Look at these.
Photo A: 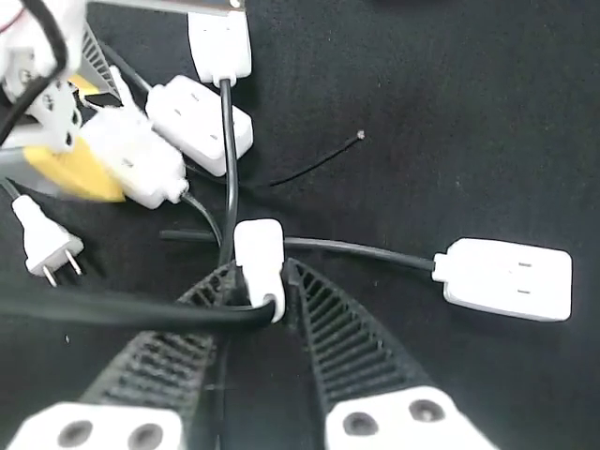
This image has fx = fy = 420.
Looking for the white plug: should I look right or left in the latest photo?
Right
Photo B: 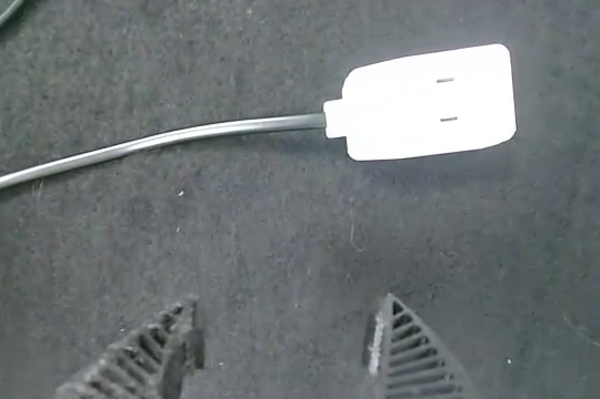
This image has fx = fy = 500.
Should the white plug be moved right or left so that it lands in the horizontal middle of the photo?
Left
